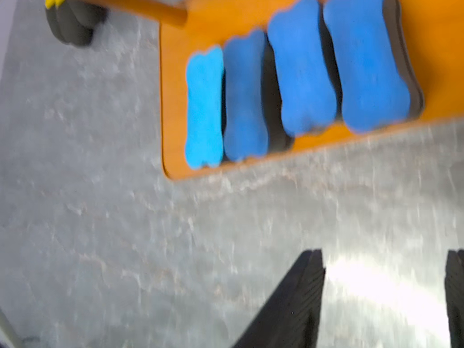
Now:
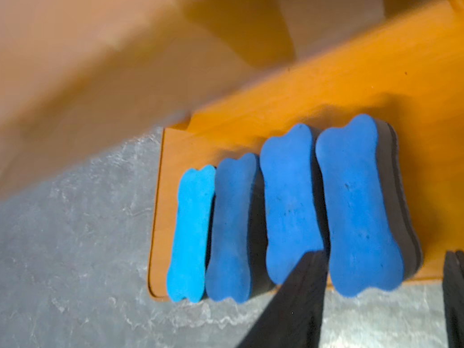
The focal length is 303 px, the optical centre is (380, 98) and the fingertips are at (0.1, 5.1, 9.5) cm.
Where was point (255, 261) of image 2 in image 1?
[270, 121]
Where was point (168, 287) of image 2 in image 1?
[188, 159]
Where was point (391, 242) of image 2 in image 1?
[399, 82]
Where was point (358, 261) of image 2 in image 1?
[369, 103]
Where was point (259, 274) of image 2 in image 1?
[275, 131]
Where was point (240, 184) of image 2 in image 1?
[250, 58]
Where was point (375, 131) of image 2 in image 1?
out of view
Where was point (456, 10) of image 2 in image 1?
out of view
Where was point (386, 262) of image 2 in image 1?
[394, 99]
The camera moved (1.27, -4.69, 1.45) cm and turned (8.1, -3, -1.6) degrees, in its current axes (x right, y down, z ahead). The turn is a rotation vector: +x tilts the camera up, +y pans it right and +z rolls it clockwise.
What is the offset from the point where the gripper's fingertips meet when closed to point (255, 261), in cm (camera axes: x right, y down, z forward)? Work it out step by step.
Match in image 1: (270, 121)
Lens distortion: small, but non-square pixels can throw off triangulation
Depth by eye ≈ 15.5 cm
Right of the camera ≈ -6.4 cm
Down from the camera ≈ 7.8 cm
Offset = (right, down, depth) − fingertips = (-6.4, 7.8, 15.5) − (0.1, 5.1, 9.5) = (-6.5, 2.7, 6.0) cm
Between the fingers? no
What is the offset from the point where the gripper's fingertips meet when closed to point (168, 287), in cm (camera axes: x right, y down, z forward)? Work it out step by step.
Match in image 1: (188, 159)
Lens distortion: small, but non-square pixels can throw off triangulation
Depth by eye ≈ 17.9 cm
Right of the camera ≈ -12.5 cm
Down from the camera ≈ 10.5 cm
Offset = (right, down, depth) − fingertips = (-12.5, 10.5, 17.9) − (0.1, 5.1, 9.5) = (-12.6, 5.4, 8.4) cm
Between the fingers? no
